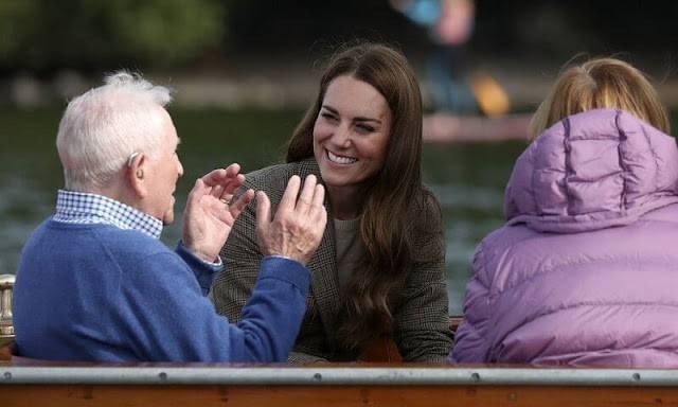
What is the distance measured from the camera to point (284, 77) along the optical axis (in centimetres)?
6937

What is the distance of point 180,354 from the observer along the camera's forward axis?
231 inches

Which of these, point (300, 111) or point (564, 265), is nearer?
point (564, 265)

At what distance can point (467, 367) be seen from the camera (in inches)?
225

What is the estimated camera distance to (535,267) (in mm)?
5941

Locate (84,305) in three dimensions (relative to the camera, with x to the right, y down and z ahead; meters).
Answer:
(-0.43, 0.17, 5.80)

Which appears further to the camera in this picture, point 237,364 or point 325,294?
point 325,294

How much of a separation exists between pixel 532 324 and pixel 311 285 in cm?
195

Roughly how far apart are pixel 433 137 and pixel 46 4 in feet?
43.8

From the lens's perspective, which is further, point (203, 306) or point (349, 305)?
point (349, 305)

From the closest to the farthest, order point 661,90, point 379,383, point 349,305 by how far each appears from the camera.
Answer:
point 379,383
point 349,305
point 661,90

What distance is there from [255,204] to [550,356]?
7.19 feet

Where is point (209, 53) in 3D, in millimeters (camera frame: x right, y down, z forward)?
(-2716, -3137, 72062)

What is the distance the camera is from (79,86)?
224ft

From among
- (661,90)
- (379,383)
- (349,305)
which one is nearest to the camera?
(379,383)

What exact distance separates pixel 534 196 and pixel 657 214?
0.71 feet

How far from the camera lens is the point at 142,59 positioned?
230ft

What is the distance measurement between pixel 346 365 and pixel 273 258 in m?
0.40

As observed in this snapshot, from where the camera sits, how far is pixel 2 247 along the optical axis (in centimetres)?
2884

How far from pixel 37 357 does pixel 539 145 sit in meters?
0.95

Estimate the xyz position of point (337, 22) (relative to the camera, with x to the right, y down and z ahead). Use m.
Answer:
(-0.03, -3.77, 71.81)

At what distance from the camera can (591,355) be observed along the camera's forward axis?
5.78m

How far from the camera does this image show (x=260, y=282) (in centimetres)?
609
